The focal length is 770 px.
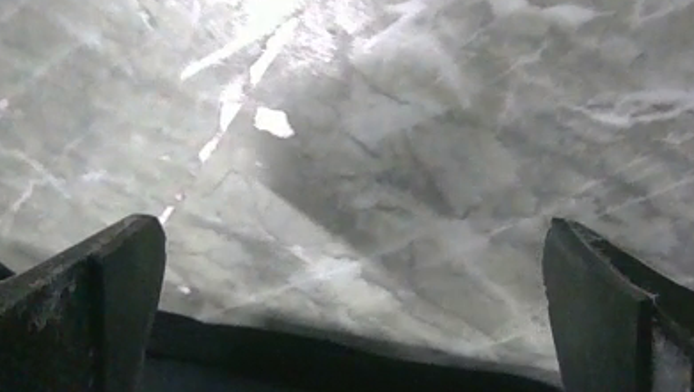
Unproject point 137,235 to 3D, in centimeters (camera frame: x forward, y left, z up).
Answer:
(14.4, 3.8, -0.7)

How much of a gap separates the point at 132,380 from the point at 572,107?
9.3 cm

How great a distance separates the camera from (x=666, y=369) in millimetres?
87

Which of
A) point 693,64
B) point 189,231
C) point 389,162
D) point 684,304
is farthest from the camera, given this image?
point 189,231

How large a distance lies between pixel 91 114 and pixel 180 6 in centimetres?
3.8

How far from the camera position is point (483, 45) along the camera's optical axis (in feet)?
0.465

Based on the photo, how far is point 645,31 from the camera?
130 mm

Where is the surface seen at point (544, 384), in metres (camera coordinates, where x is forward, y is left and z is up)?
(0.166, -0.042, -0.040)

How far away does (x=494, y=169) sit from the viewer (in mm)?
151

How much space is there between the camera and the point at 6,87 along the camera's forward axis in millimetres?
189

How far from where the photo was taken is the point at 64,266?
0.118 meters

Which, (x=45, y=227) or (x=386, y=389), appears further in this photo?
(x=45, y=227)

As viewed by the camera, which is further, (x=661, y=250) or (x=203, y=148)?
(x=203, y=148)

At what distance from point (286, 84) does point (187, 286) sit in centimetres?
6.2

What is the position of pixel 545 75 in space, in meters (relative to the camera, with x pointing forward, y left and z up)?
(0.140, -0.037, 0.022)

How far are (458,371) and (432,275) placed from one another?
0.96 inches

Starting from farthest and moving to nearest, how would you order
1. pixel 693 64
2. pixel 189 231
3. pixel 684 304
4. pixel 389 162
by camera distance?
pixel 189 231, pixel 389 162, pixel 693 64, pixel 684 304

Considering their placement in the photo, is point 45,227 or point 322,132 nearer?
point 322,132

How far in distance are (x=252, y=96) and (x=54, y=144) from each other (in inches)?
2.29

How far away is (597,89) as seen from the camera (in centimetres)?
13.8

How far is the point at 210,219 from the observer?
0.182m

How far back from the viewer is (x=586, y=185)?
0.146 meters
